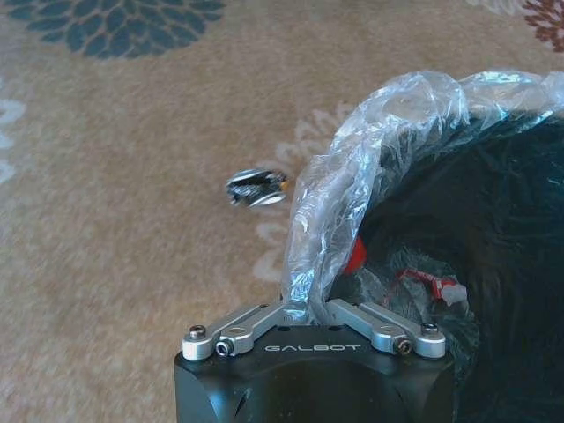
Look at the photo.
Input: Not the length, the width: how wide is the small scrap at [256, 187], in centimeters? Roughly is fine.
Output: About 5 centimeters.
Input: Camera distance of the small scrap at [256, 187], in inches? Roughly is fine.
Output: About 17 inches.
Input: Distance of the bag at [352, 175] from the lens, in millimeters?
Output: About 167 millimeters.
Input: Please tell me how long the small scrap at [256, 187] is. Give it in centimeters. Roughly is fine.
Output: About 8 centimeters.
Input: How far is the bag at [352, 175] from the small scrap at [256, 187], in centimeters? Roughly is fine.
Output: About 28 centimeters.
